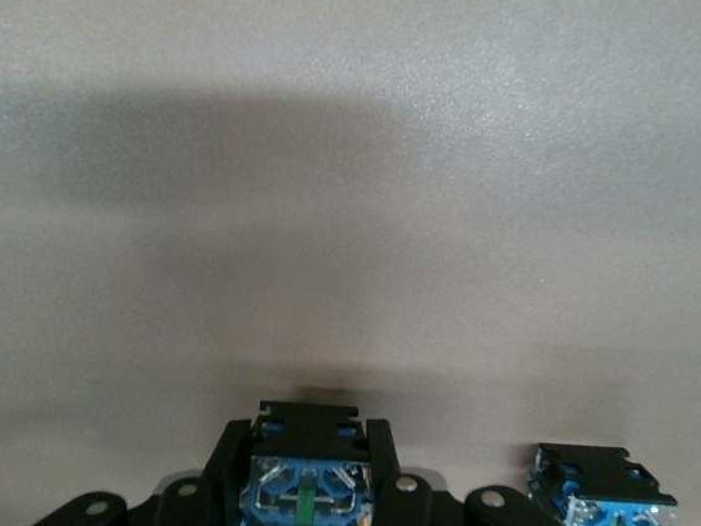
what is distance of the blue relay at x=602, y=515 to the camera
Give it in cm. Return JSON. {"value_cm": 14.9}
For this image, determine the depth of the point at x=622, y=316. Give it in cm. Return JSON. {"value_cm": 15.7}
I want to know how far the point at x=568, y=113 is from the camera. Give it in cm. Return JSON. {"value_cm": 13.9}
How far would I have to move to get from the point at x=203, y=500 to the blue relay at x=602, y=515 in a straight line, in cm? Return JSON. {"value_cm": 12.0}
